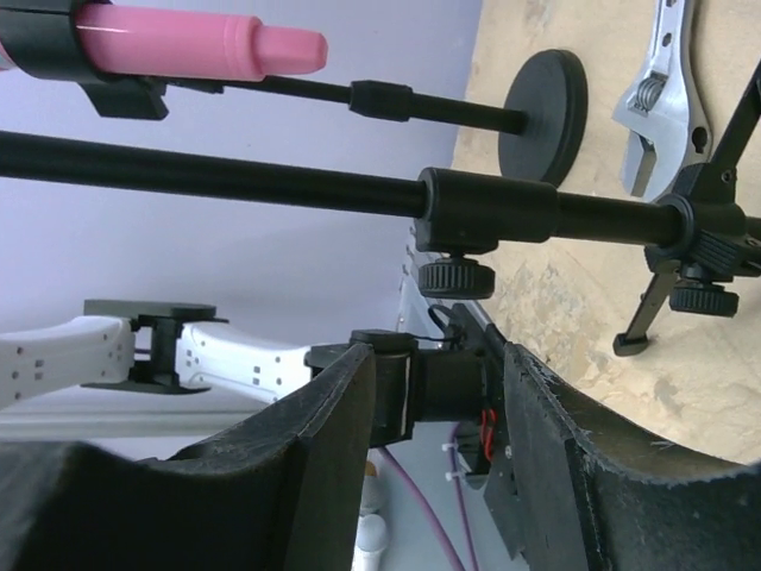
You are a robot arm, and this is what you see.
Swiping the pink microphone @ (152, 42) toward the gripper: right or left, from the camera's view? right
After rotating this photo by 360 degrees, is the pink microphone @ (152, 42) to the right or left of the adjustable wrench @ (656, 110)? left
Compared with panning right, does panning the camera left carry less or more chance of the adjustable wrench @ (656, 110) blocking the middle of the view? less
